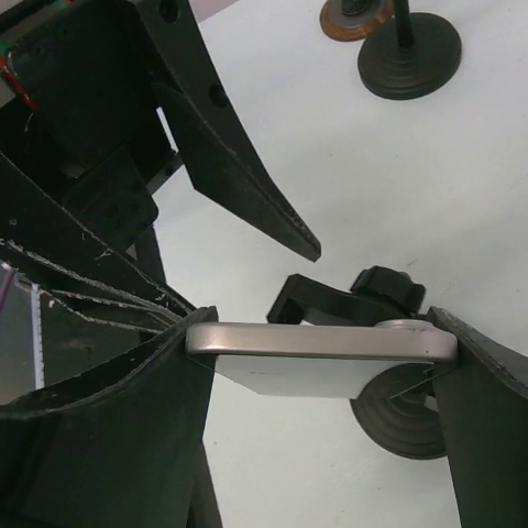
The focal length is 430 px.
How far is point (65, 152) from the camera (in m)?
0.156
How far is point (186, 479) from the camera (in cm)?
11.2
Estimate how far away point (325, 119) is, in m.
0.477
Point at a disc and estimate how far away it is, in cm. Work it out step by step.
Location: (398, 74)
Opposite edges: (359, 71), (460, 42)
Size in pixels = √((460 - 359)² + (71 - 42)²) = 105 px
Real size ≈ 11.1 cm
Depth = focal length · real size / size in pixels = 430 · 11.1 / 105 = 45.5 cm
